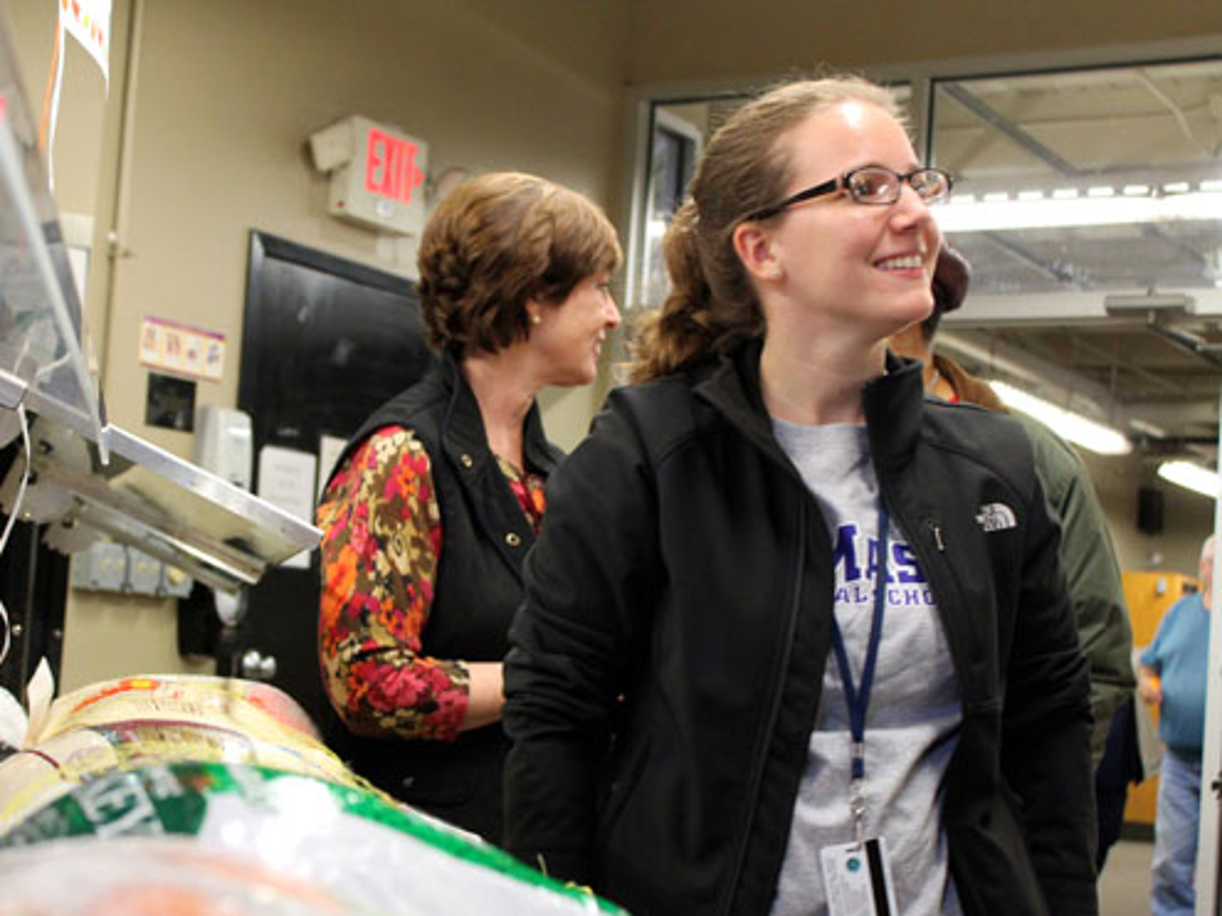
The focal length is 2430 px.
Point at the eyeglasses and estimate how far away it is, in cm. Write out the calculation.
Position in the image: (870, 188)
Opposite edges: (749, 216), (951, 176)
Size in pixels = sqrt((951 - 749)**2 + (216 - 176)**2) = 206 px
Physical size ~ 16.9 cm
Distance from the camera = focal length * physical size / size in pixels = 2430 * 16.9 / 206 = 199.4 cm
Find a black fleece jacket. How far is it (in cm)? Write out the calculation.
Position in the image: (746, 662)
Opposite edges: (534, 549), (1092, 816)
Size in pixels = sqrt((1092 - 534)**2 + (816 - 549)**2) = 619 px
Physical size ~ 50.0 cm
Distance from the camera = focal length * physical size / size in pixels = 2430 * 50.0 / 619 = 196.3 cm
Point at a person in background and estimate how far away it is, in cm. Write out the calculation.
Position in the image: (460, 495)
Opposite edges: (391, 791), (529, 179)
Size in pixels = sqrt((529 - 391)**2 + (791 - 179)**2) = 627 px
Physical size ~ 61.6 cm
Distance from the camera = focal length * physical size / size in pixels = 2430 * 61.6 / 627 = 238.7 cm
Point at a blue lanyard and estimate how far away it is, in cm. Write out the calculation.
Position in the image: (865, 677)
Opposite edges: (857, 838), (880, 497)
Size in pixels = sqrt((880 - 857)**2 + (838 - 497)**2) = 342 px
Physical size ~ 26.8 cm
Distance from the camera = focal length * physical size / size in pixels = 2430 * 26.8 / 342 = 190.4 cm
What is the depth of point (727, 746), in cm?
189.0
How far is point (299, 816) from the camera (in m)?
1.150
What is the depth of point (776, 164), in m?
2.037
